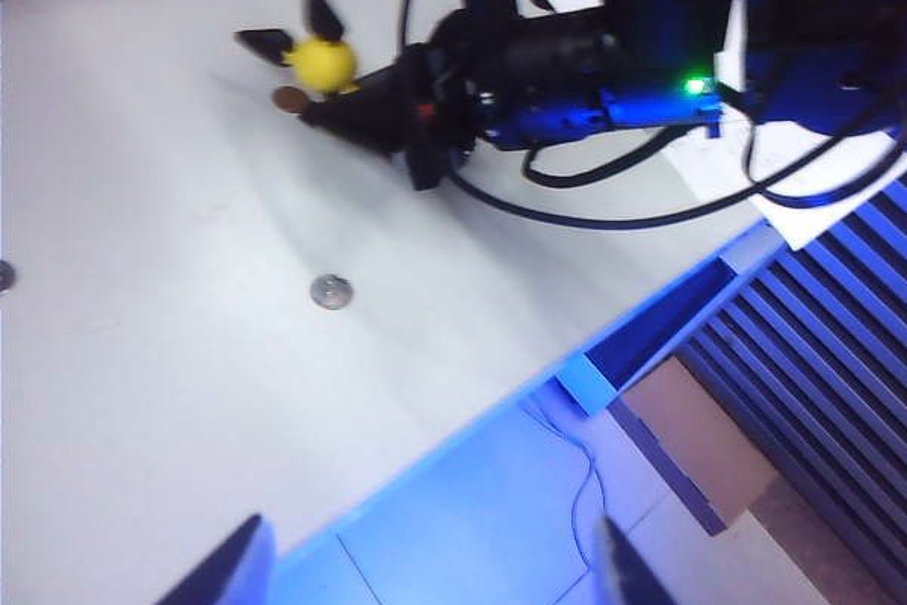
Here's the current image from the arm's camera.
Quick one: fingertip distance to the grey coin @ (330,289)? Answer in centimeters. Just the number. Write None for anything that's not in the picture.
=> 23.1
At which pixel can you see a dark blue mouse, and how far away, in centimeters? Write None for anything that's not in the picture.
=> None
